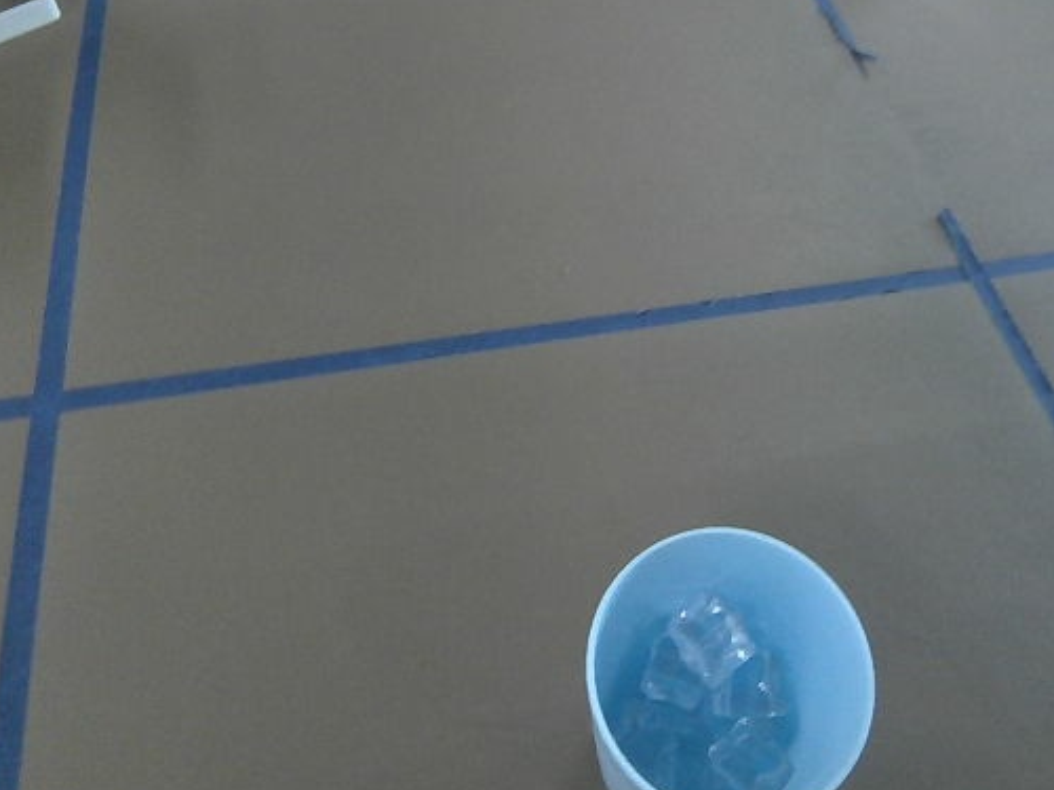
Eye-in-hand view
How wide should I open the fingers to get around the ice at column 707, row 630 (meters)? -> 0.025 m
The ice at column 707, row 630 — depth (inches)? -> 11.8 in
